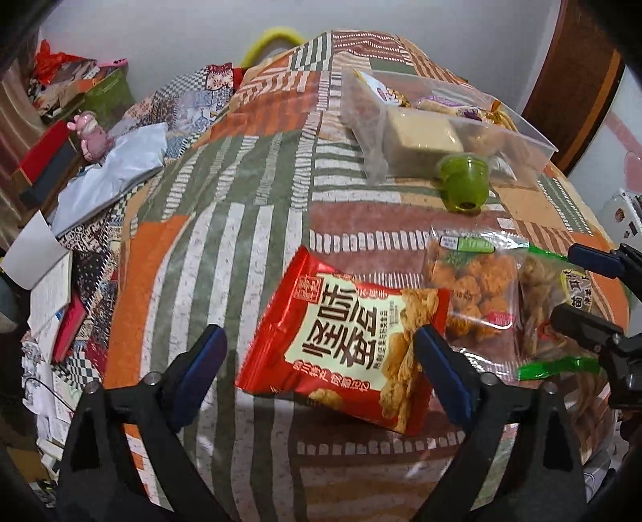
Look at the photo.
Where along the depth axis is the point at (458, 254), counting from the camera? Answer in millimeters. 149 mm.
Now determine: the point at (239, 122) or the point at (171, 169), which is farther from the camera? The point at (239, 122), I'd say.
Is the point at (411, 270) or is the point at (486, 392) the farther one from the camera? The point at (411, 270) sits farther back.
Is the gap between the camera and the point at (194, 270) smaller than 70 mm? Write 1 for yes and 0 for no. 0
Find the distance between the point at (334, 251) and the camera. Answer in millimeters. The point at (334, 251) sits about 175 mm away.
